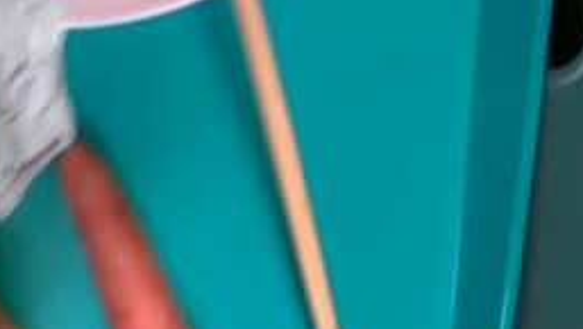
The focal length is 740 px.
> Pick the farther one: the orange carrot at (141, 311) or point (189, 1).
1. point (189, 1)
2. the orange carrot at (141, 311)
2. the orange carrot at (141, 311)
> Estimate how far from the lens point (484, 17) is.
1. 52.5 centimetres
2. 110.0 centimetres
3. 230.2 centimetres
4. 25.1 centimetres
4. 25.1 centimetres
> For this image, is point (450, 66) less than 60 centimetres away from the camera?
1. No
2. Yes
2. Yes
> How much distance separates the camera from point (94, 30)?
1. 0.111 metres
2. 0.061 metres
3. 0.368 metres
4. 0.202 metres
4. 0.202 metres
